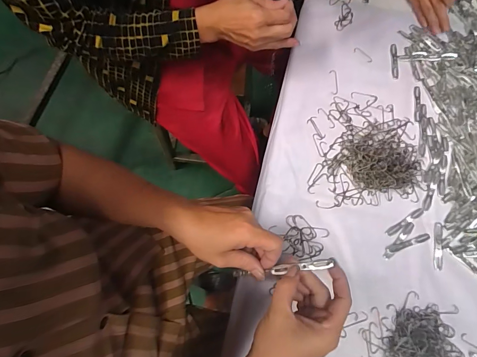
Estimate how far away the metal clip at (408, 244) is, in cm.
46.3
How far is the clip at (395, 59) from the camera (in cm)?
54.4
